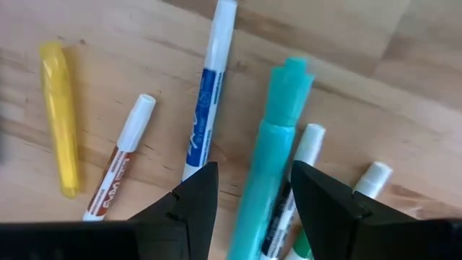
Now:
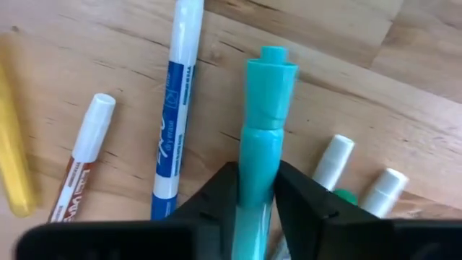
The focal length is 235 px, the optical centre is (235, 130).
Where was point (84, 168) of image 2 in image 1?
[125, 157]
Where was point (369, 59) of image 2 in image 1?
[371, 70]
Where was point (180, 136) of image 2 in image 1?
[209, 130]
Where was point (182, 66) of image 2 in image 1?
[214, 72]
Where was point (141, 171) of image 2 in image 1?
[172, 162]
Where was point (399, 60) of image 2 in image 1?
[395, 70]
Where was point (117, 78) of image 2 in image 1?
[158, 82]
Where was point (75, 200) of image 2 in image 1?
[114, 185]
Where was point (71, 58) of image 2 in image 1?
[123, 65]
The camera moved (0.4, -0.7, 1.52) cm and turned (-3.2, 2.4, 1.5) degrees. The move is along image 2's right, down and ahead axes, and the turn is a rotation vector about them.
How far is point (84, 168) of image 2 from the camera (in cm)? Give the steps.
Match in image 1: (125, 157)
Lens distortion: small
Without the rotation = (125, 157) rotated by (3.2, -2.4, -1.5) degrees = (114, 147)
Parallax in x = 114 - 84 = 30 px
Pixels from centre = 114 - 235 = -121 px
Depth = (focal length × move right - pixels from centre × move ahead) / parallax = (235 × 0.4 - (-121) × 1.52) / 30 = (94 - (-183.92)) / 30 = 277.92 / 30 = 9.3 cm
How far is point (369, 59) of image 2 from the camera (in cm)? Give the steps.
Match in image 1: (371, 70)
Lens distortion: small
Without the rotation = (371, 70) rotated by (3.2, -2.4, -1.5) degrees = (358, 54)
Parallax in x = 358 - 369 = -11 px
Pixels from centre = 358 - 235 = 123 px
Depth = (focal length × move right - pixels from centre × move ahead) / parallax = (235 × 0.4 - 123 × 1.52) / (-11) = (94 - 186.96) / (-11) = -92.96 / (-11) = 8.5 cm
